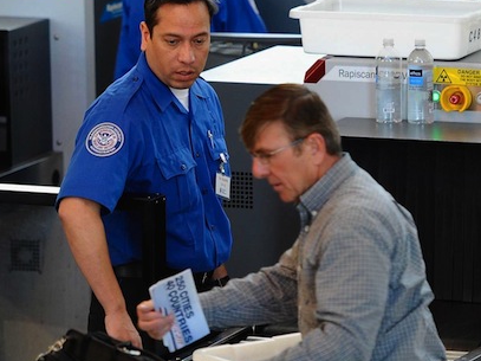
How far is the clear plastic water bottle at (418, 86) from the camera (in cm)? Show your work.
Edge pixels: (420, 38), (419, 124)
Physical size ≈ 21.6 cm
Apparent size = √((420 - 419)² + (124 - 38)²) = 86 px
Focal length ≈ 3040 px
Depth = focal length · physical size / apparent size = 3040 · 21.6 / 86 = 763.5 cm
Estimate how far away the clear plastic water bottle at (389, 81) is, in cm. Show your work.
Edge pixels: (389, 38), (389, 124)
Physical size ≈ 21.9 cm
Apparent size = 124 - 38 = 86 px
Depth = focal length · physical size / apparent size = 3040 · 21.9 / 86 = 774.1 cm
